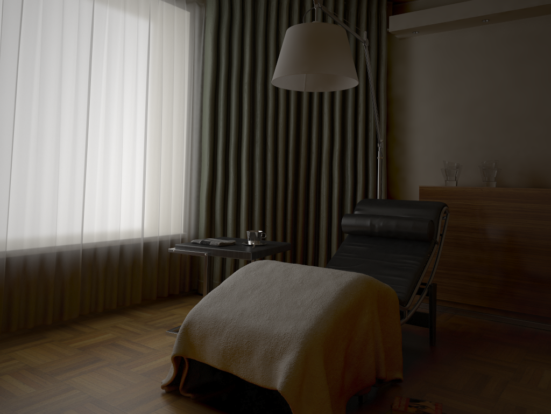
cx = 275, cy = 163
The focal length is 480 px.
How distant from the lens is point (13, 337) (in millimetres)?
2641

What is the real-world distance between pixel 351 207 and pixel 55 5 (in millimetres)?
2539

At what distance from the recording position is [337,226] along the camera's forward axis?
12.7ft

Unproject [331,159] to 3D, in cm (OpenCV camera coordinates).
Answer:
(47, -4, 398)

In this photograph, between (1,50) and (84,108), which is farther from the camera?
(84,108)

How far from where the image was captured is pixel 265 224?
376cm

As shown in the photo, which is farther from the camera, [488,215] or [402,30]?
[402,30]

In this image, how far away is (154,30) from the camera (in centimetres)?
342

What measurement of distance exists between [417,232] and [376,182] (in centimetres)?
124

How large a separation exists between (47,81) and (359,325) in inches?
86.6

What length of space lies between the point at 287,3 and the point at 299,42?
1680 millimetres

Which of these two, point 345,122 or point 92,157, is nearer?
point 92,157

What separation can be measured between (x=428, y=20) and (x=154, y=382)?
3.19 meters

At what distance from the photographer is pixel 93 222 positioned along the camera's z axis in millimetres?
3020

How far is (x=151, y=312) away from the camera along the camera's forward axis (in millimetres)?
3201

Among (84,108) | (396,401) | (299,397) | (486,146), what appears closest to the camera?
(299,397)

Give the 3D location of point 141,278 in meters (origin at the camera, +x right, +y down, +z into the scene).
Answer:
(-0.93, 0.79, 3.29)

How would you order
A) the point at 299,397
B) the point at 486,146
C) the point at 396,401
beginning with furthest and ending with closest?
the point at 486,146
the point at 396,401
the point at 299,397

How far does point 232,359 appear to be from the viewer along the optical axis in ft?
5.79

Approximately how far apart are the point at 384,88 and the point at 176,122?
1.73m

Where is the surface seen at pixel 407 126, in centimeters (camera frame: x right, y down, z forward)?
(113, -32, 407)

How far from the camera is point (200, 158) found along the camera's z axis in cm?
379

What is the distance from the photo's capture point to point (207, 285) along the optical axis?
2643 mm
